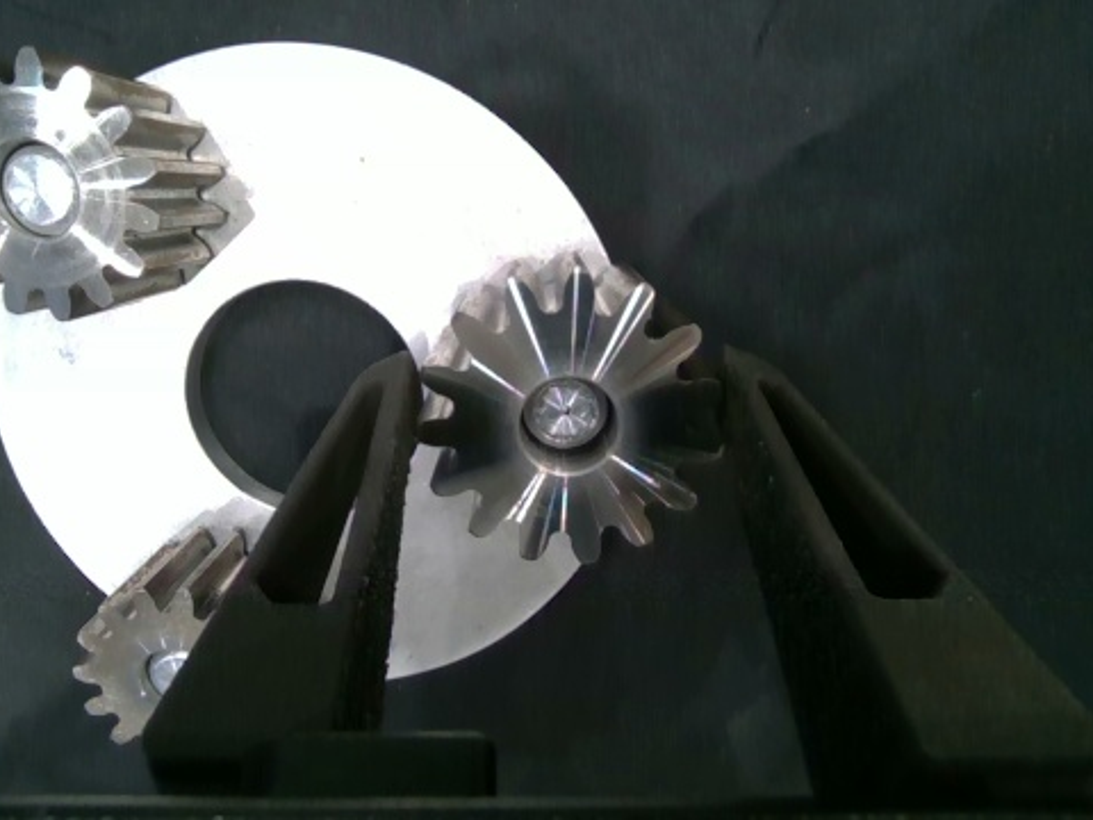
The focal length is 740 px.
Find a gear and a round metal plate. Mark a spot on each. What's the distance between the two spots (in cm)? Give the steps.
Gear: pixel (67, 181), depth: about 11.7 cm
Round metal plate: pixel (406, 194), depth: about 13.9 cm
Gap across the image: about 5.1 cm
Depth gap = 13.9 - 11.7 = 2.2 cm
Straight-line distance = sqrt(gap across the image^2 + depth gap^2) = sqrt(5.1^2 + 2.2^2) = 5.6 cm
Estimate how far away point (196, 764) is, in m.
0.063
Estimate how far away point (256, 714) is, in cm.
6.6
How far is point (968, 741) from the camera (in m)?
0.063
